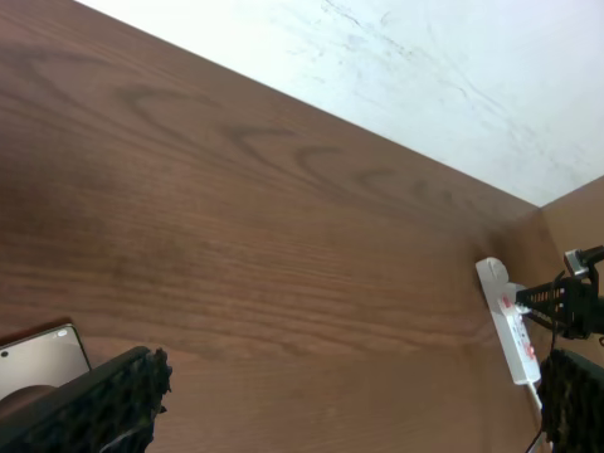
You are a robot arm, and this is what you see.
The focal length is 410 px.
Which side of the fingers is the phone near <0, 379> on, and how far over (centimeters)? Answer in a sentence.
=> The TCP must translate sideways to align with the phone near <0, 379>, by 20.9 cm to the left.
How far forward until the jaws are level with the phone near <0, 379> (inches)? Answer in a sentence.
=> The along-axis distance from the fingertips to the phone near <0, 379> works out to 4.1 in.
